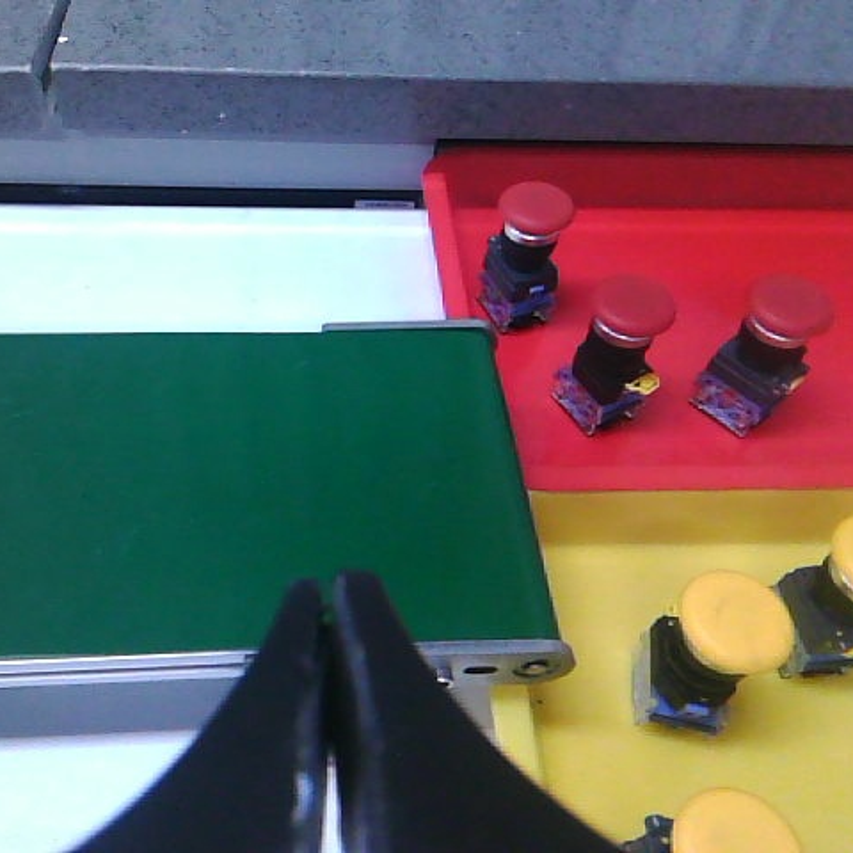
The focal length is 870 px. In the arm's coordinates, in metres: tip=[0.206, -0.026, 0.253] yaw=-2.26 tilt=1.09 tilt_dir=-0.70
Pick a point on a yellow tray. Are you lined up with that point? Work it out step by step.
Yellow tray: pixel (599, 569)
Going straight down, the gripper lands: below the image
Offset right in the image: about 0.118 m
Offset up in the image: about 0.153 m
Image right, in the arm's axes = (cos(yaw), sin(yaw)) = (cos(-2.26), sin(-2.26)) = (-0.636, -0.772)
Image up, in the arm's axes = (-sin(yaw), cos(yaw)) = (0.772, -0.636)
Move = offset right * image right + offset up * image up = 0.118 * (-0.636, -0.772) + 0.153 * (0.772, -0.636) = (0.043, -0.188) m
New position = tip + move = (0.206, -0.026) + (0.043, -0.188) = (0.249, -0.214) m
Length of the move = sqrt(0.043^2 + (-0.188)^2) = 0.193 m
Lined up (within 0.02 m)? 0.193 >= 0.02, so no
